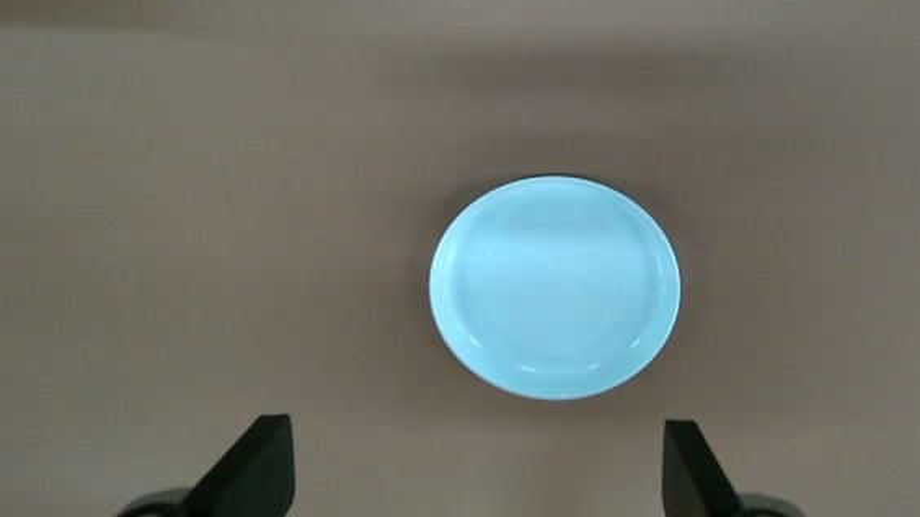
Check whether the width of the light blue plate is under 4 inches.
Nope.

How far away does the light blue plate sit from the point where this was shot (inches)?
19.1

